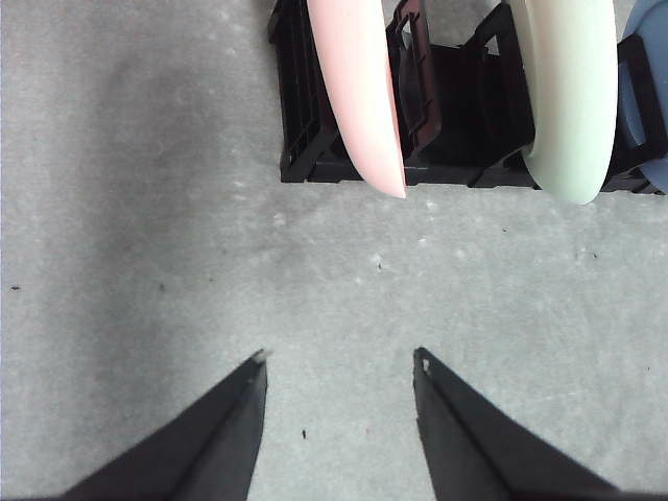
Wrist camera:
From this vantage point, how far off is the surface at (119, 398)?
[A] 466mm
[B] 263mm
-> B
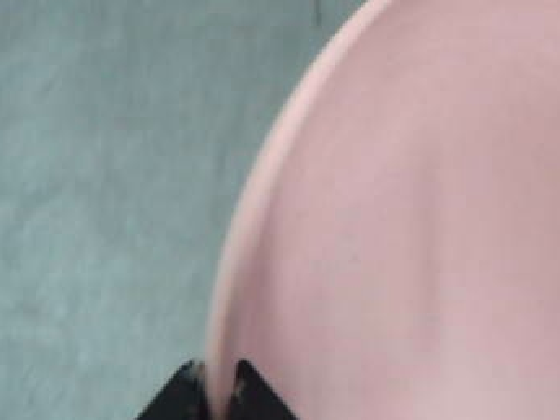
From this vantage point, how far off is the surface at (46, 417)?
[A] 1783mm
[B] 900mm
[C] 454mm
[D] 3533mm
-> C
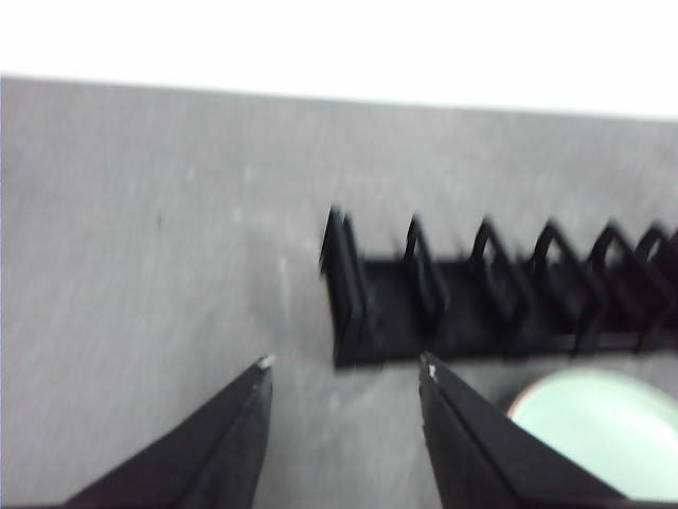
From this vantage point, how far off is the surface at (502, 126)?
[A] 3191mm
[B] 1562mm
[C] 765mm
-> C
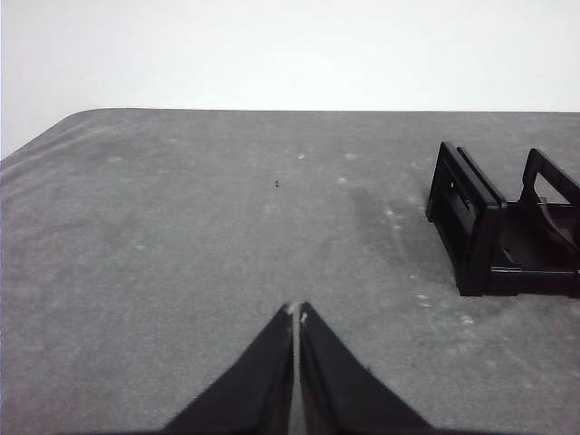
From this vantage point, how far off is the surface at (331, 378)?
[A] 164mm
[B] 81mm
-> B
